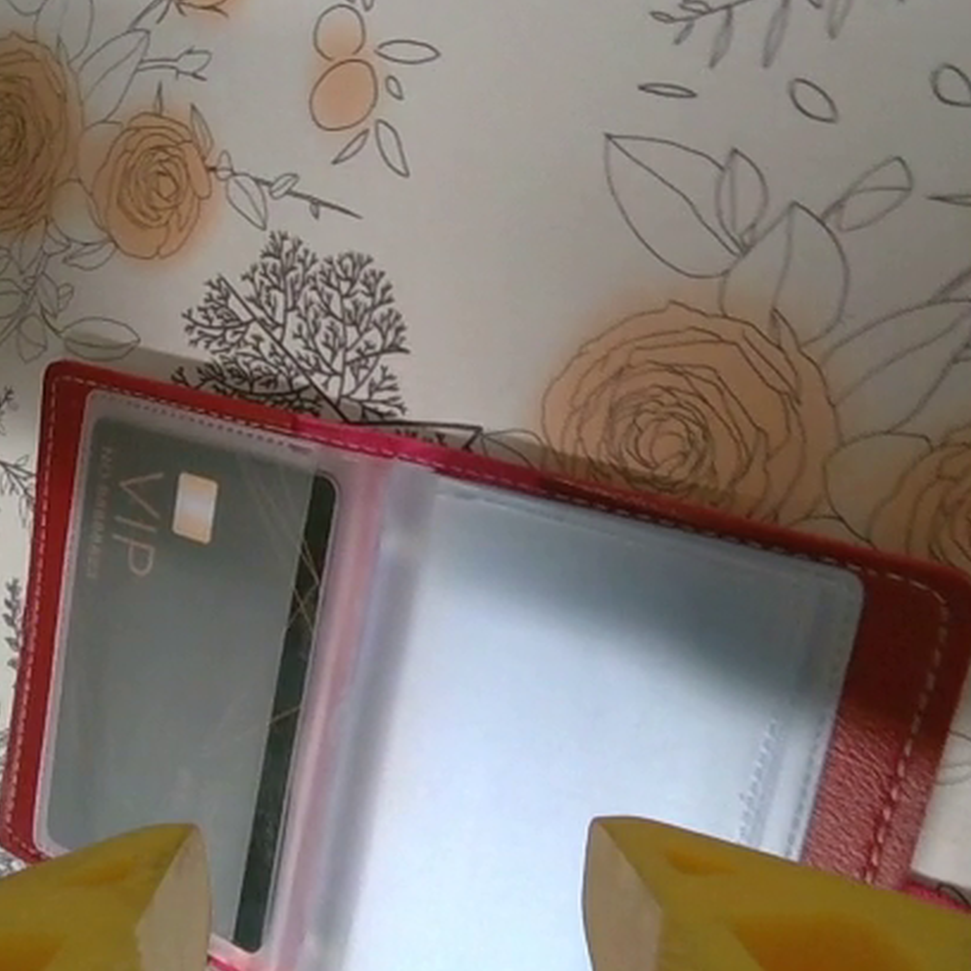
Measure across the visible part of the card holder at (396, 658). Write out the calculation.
Actual size ≈ 15.6 cm
Opposite edges: (23, 666), (905, 875)
Size in pixels = √((905 - 23)² + (875 - 666)²) = 906 px
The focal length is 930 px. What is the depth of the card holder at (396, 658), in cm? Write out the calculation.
Distance = focal length · actual size / size in pixels = 930 · 15.6 / 906 = 16.0 cm
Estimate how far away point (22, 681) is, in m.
0.188
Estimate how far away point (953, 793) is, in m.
0.116
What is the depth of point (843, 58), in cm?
11.6
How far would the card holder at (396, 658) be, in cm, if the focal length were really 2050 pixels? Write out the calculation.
Distance = focal length · actual size / size in pixels = 2050 · 15.6 / 906 = 35.3 cm
